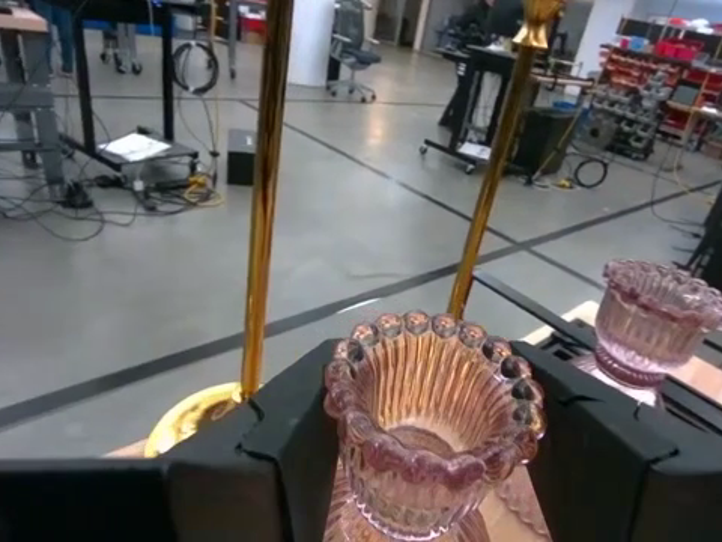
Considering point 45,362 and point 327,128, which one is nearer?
point 45,362

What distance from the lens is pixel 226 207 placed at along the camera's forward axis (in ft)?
8.613

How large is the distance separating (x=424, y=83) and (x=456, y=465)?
577.9 centimetres

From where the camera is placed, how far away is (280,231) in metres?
2.481

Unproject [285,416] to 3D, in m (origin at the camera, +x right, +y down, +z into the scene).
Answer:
(-0.011, 0.021, 0.070)

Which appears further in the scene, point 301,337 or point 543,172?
point 543,172

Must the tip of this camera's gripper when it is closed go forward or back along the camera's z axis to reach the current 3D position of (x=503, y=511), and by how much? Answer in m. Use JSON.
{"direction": "forward", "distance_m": 0.061}

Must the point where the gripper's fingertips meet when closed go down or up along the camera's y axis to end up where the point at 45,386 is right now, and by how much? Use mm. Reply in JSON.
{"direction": "down", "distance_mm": 310}

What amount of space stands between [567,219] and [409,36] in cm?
327.8

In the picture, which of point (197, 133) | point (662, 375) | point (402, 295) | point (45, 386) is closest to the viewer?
point (662, 375)

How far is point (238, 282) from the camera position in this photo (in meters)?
2.030

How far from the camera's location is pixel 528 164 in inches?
148.88

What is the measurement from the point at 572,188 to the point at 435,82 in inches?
90.51

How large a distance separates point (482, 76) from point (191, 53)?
2.170 metres

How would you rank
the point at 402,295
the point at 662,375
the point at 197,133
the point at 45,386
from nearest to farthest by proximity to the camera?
the point at 662,375 → the point at 45,386 → the point at 402,295 → the point at 197,133

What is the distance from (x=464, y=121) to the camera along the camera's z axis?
3.930m

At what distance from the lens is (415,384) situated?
0.336 feet

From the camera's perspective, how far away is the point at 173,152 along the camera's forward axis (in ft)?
9.106

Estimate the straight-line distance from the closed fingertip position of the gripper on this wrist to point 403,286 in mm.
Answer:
2076

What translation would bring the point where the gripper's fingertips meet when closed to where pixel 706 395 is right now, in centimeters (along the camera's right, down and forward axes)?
(33.0, 10.4, 35.7)

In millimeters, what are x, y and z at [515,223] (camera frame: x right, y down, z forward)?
(962, -294, 2988)

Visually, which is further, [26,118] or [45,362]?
[26,118]

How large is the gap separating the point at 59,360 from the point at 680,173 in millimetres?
5063

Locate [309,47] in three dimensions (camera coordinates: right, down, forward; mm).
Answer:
(-506, -2212, 4856)

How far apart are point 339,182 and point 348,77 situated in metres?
2.720

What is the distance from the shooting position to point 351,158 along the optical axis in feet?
11.968

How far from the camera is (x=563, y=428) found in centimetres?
7.7
